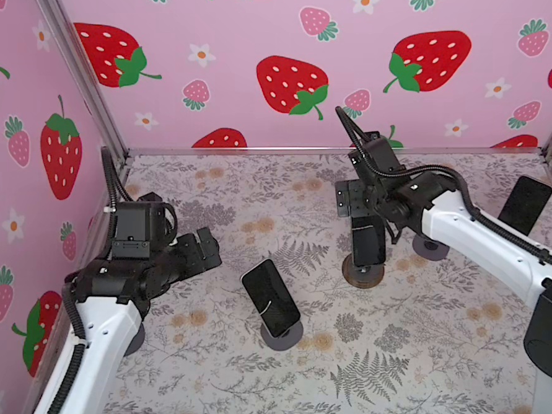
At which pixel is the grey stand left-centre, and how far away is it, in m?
(282, 342), 0.899 m
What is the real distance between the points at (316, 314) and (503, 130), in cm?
71.6
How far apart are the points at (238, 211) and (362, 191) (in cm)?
41.5
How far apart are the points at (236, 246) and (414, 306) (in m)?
0.417
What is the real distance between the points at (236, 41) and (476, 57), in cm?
55.8
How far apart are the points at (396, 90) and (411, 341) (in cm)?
59.7
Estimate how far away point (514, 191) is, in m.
0.952
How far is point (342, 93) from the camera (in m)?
1.136
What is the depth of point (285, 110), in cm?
116.1
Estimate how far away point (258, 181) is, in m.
1.173
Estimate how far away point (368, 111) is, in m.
1.176
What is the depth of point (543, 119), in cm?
119.9
